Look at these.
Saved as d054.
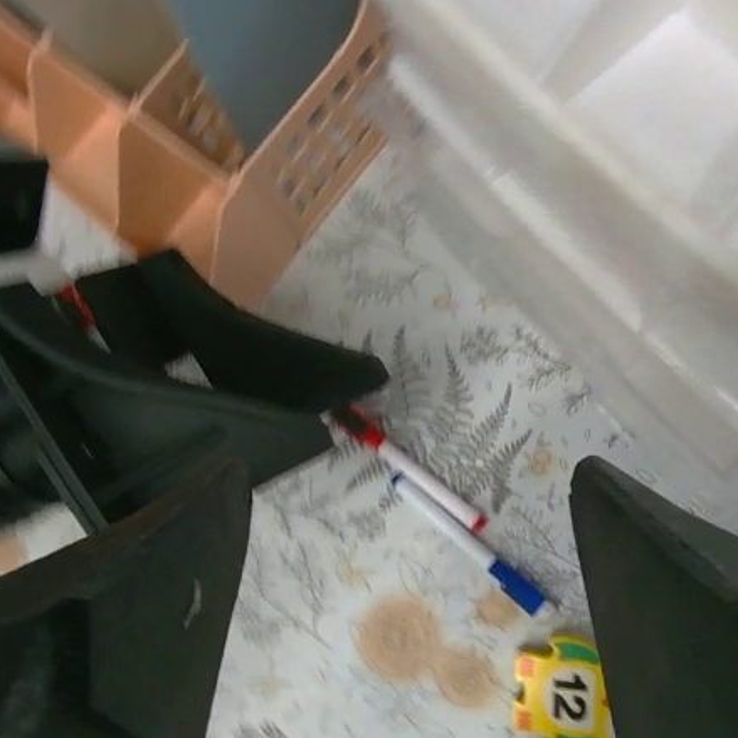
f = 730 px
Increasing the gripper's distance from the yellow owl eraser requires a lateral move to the left.
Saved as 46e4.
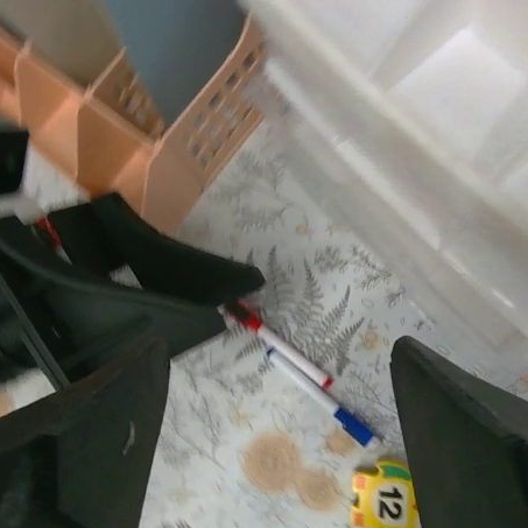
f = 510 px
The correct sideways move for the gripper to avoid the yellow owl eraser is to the left.
